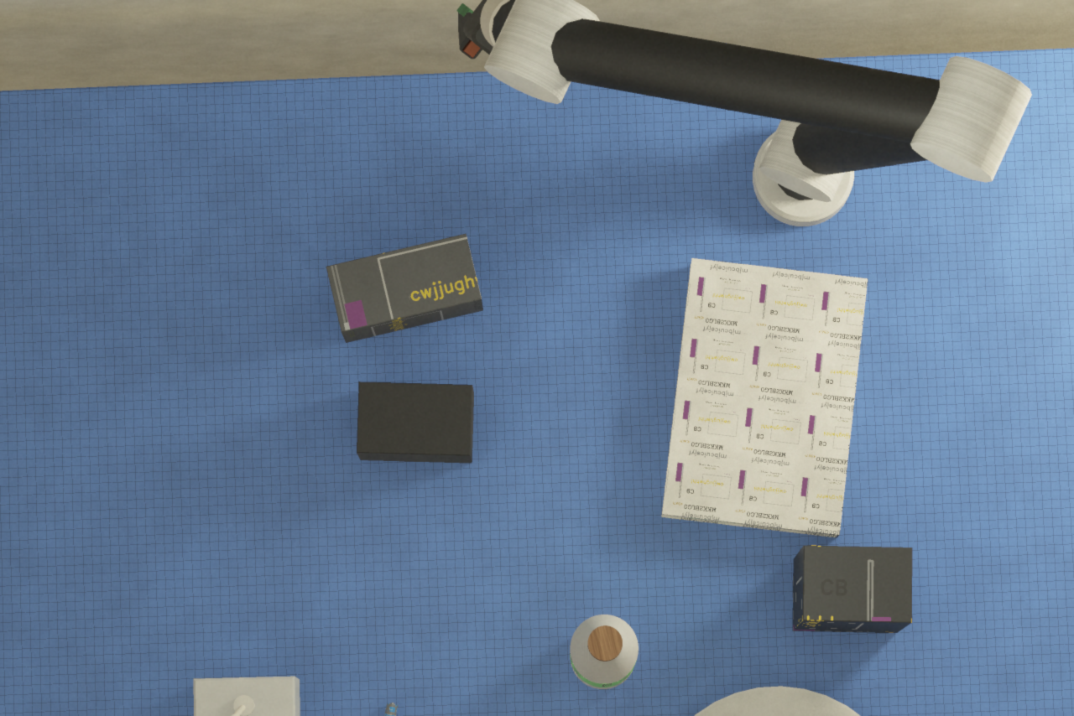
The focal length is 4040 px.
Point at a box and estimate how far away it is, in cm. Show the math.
Position in the image: (404, 287)
Edges: (334, 304), (474, 272)
Apparent span = sqrt((474 - 334)**2 + (304 - 272)**2) = 144 px
Physical span ~ 13.0 cm
Distance from the camera = focal length * physical span / apparent span = 4040 * 13.0 / 144 = 364.7 cm
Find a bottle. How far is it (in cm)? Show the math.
Position in the image: (603, 651)
Edges: (604, 614), (604, 688)
Apparent span = 688 - 614 = 74 px
Physical span ~ 6.7 cm
Distance from the camera = focal length * physical span / apparent span = 4040 * 6.7 / 74 = 365.8 cm
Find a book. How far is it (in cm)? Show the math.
Position in the image: (764, 397)
Edges: (750, 526), (780, 268)
Apparent span = sqrt((780 - 750)**2 + (526 - 268)**2) = 260 px
Physical span ~ 23.8 cm
Distance from the camera = focal length * physical span / apparent span = 4040 * 23.8 / 260 = 369.8 cm
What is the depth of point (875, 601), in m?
3.527
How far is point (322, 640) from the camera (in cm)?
369.2
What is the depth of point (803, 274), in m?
3.695
